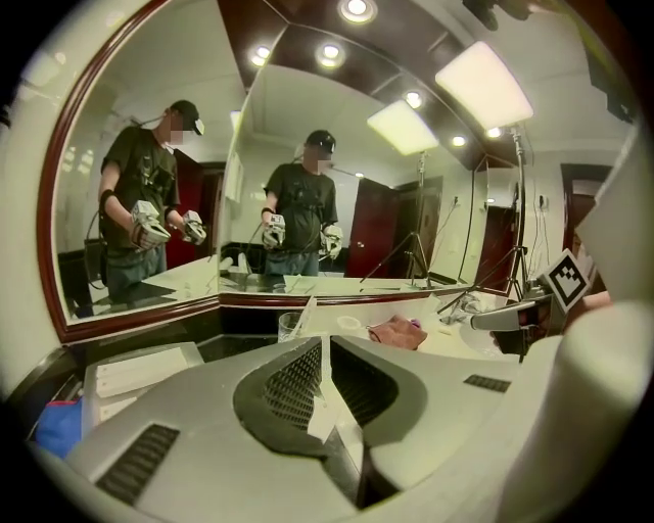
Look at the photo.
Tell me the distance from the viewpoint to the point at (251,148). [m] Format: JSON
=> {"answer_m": 1.439}
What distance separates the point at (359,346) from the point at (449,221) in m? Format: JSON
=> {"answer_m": 1.816}
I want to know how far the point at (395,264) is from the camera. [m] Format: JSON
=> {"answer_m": 2.171}
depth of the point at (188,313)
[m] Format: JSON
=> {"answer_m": 0.282}
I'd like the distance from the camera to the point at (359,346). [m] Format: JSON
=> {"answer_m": 0.084}
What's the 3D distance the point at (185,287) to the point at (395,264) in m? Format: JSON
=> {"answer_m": 2.358}
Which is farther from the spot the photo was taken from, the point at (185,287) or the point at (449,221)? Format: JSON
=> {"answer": "point at (449,221)"}
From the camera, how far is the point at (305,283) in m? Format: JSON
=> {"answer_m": 0.941}
